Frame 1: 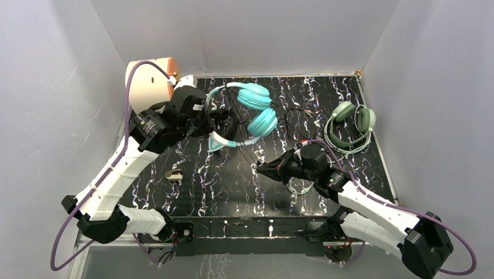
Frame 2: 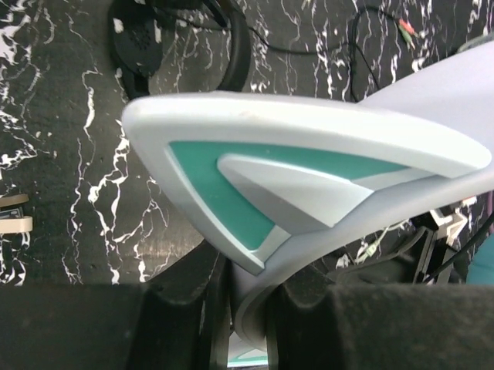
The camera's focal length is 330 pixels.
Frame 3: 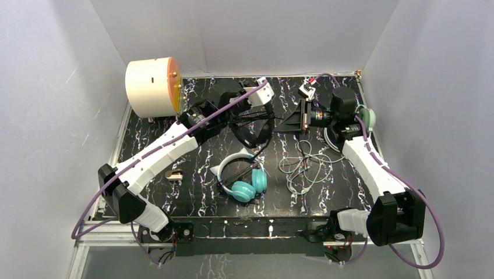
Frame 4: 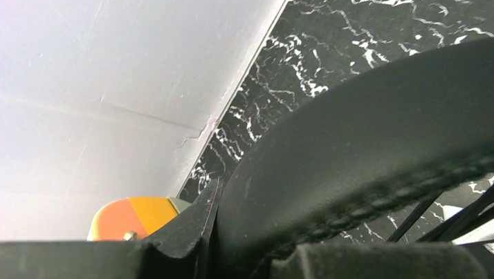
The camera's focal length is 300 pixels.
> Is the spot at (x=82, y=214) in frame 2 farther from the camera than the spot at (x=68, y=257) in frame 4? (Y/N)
Y
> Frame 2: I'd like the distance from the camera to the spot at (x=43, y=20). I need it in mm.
387 mm
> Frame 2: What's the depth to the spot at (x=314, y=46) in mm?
506 mm
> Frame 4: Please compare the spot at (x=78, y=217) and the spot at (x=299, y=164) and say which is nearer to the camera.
The spot at (x=299, y=164)
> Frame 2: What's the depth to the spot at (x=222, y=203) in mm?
72 mm
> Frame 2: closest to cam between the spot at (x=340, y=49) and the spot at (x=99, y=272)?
The spot at (x=99, y=272)
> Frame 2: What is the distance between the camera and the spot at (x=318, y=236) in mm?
72 mm
